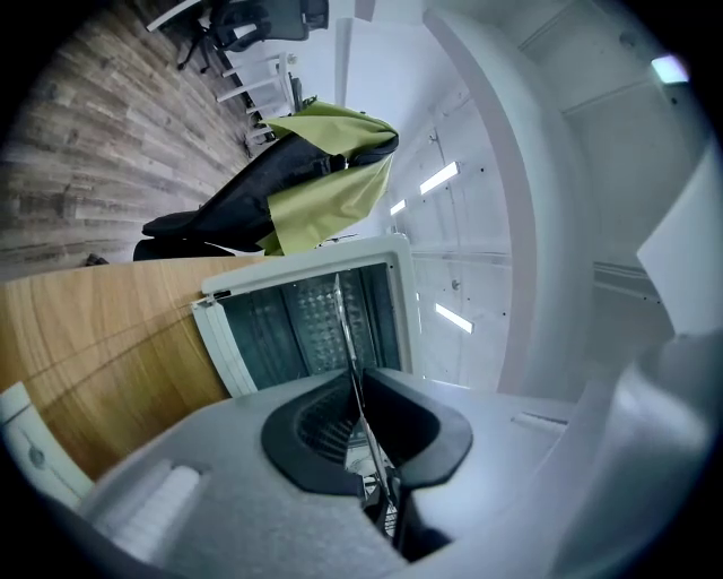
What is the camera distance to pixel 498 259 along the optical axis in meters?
2.29

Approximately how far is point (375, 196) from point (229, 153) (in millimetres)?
1873

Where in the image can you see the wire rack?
(342, 329)

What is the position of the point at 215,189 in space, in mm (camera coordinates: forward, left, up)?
(1067, 1226, 835)

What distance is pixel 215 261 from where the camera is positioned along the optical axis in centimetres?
22.2

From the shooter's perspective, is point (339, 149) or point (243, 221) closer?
point (339, 149)

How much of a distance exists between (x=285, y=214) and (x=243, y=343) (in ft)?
1.29

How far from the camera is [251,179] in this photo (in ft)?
0.99

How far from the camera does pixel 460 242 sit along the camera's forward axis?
3067mm

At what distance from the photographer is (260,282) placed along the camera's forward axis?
0.559 feet

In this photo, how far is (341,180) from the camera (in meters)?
0.43

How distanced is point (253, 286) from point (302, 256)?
6.8cm

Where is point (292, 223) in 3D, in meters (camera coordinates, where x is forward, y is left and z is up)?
(0.547, 0.235, 0.223)

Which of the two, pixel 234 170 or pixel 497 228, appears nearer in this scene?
pixel 234 170

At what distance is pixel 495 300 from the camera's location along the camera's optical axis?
2.55 metres

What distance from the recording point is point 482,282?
108.52 inches

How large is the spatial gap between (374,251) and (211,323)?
20.8 centimetres

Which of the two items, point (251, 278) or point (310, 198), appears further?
point (310, 198)
